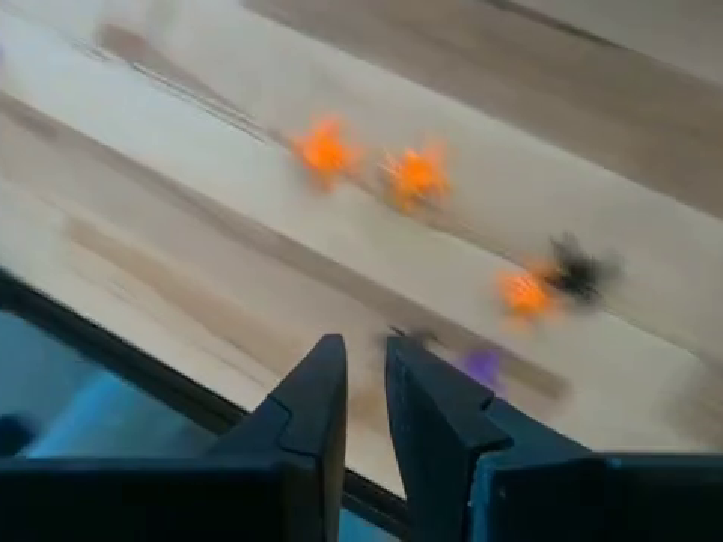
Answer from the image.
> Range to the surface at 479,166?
22.0 cm
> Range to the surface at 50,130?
25.0 cm
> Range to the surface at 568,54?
20.7 cm
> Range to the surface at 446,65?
21.5 cm
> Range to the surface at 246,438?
6.1 cm
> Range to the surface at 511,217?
22.2 cm
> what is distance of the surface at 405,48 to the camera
21.6 cm
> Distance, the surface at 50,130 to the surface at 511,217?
24.1 cm
